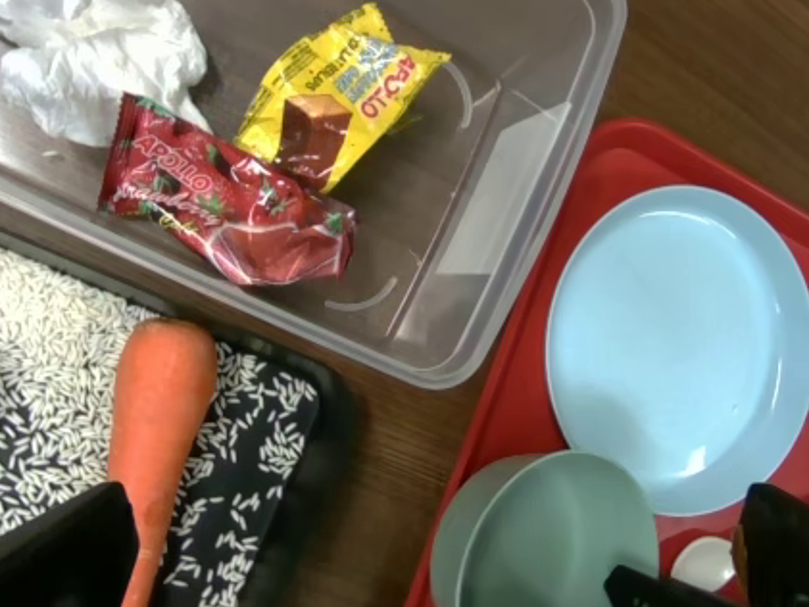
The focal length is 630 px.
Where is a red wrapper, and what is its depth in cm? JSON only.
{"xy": [271, 229], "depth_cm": 26.2}
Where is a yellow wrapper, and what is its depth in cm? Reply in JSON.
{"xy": [344, 81], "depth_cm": 27.7}
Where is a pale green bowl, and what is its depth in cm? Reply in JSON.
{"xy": [548, 515], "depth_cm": 31.9}
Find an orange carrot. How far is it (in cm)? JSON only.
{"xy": [168, 358], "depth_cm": 24.6}
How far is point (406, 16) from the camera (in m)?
0.319
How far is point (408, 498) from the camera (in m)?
0.318
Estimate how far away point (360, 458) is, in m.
0.311
